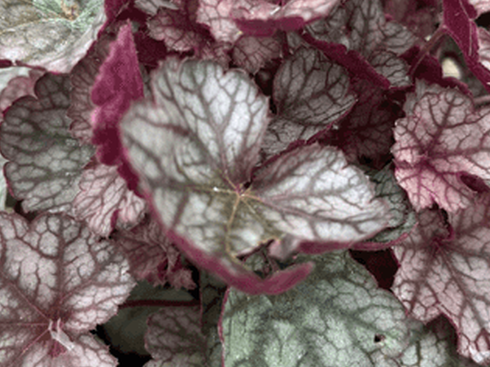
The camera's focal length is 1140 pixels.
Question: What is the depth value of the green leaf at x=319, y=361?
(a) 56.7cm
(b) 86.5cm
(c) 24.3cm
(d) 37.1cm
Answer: (d) 37.1cm

